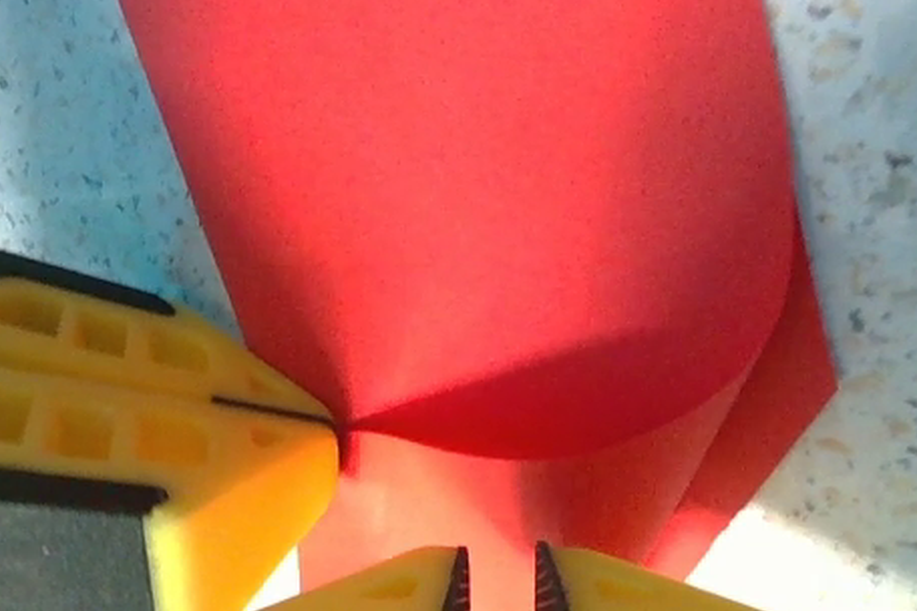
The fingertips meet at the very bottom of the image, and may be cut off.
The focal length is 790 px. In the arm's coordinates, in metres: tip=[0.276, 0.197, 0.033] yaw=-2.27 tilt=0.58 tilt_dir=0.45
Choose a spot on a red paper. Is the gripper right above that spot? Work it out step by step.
Red paper: at (455, 43)
Where the gripper would land: (586, 502)
Offset right in the image ≈ -0.021 m
Offset up in the image ≈ 0.064 m
Image right, in the arm's axes = (cos(yaw), sin(yaw)) = (cos(-2.27), sin(-2.27)) = (-0.644, -0.765)
Image up, in the arm's axes = (-sin(yaw), cos(yaw)) = (0.765, -0.644)
Move = offset right · image right + offset up · image up = -0.021 · (-0.644, -0.765) + 0.064 · (0.765, -0.644) = (0.062, -0.025) m
Goal = tip + move = (0.276, 0.197) + (0.062, -0.025) = (0.338, 0.172) m
Length of the move = √(0.062² + (-0.025)²) = 0.067 m
Lined up (within 0.02 m)? 0.067 ≥ 0.02, so no
